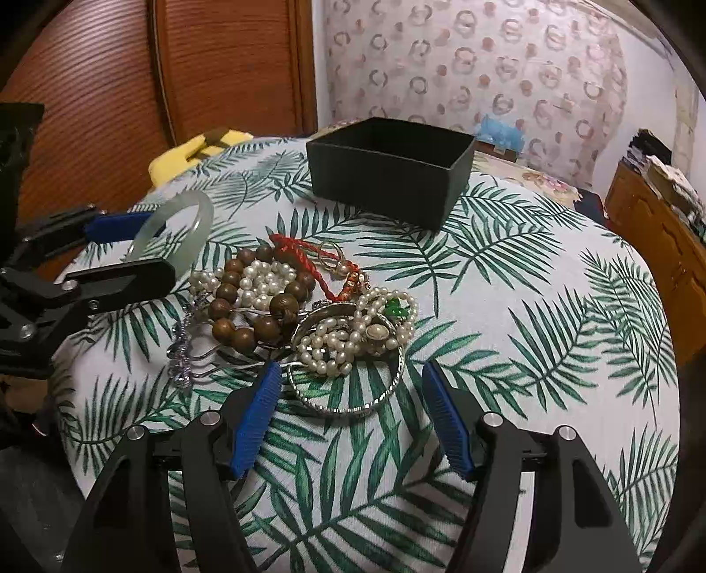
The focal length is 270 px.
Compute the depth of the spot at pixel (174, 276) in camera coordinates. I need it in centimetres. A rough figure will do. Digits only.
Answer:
10
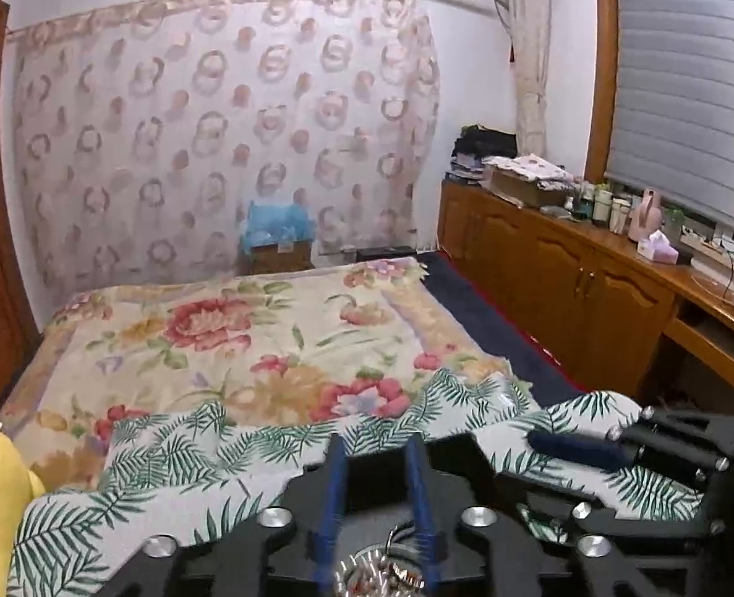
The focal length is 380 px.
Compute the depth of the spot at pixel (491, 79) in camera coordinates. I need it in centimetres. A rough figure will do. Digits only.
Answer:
197
